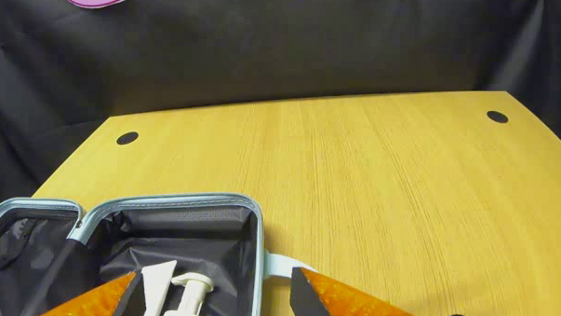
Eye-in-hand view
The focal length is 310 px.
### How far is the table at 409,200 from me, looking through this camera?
About 418 mm.

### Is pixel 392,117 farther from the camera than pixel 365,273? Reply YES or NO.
YES.

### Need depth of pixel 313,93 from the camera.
About 703 mm.

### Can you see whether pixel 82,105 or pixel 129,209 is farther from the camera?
Pixel 82,105.

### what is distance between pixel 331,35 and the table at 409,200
About 430 mm.

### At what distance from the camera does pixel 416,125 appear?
About 594 mm.

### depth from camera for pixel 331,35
About 614 mm.

